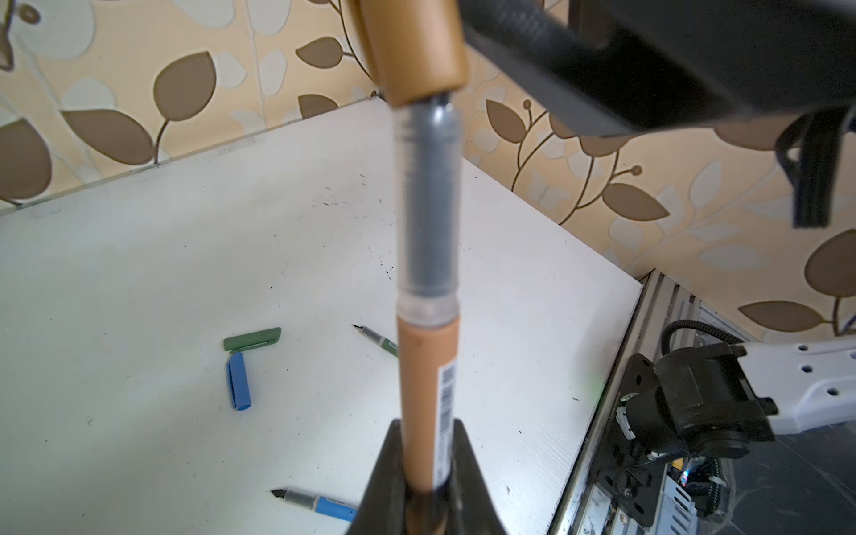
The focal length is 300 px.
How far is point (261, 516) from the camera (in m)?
0.267
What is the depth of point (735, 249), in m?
0.487
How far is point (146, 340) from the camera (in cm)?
32.9
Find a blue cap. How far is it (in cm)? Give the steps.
Position in the image: (239, 387)
Endpoints: (233, 353), (242, 410)
Apparent size = sqrt((242 - 233)^2 + (410 - 353)^2) = 58 px
Actual size: about 5.8 cm
Distance from the camera = focal length * actual size / apparent size = 300 * 5.8 / 58 = 30.0 cm
